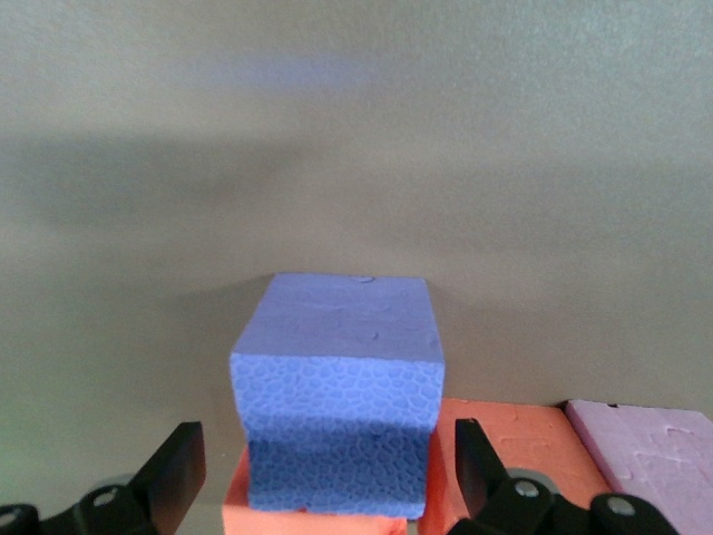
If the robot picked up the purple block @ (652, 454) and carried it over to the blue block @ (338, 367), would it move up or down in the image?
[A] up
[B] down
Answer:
[A] up
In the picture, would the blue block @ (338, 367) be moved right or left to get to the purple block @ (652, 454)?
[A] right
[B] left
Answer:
[A] right
